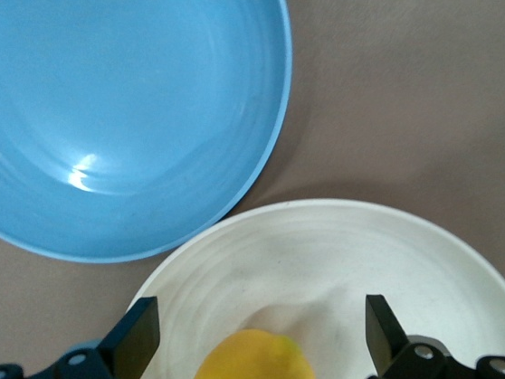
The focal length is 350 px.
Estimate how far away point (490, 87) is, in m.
0.18
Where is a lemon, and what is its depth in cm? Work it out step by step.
Location: (253, 358)
Endpoints: (204, 359), (306, 359)
Size in pixels = 306 - 204 = 102 px
Physical size ~ 4.9 cm
Distance from the camera = focal length * physical size / size in pixels = 350 * 4.9 / 102 = 16.8 cm
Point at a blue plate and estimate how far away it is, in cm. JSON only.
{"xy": [143, 66], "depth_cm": 18.5}
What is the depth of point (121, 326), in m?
0.12
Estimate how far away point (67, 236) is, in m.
0.18
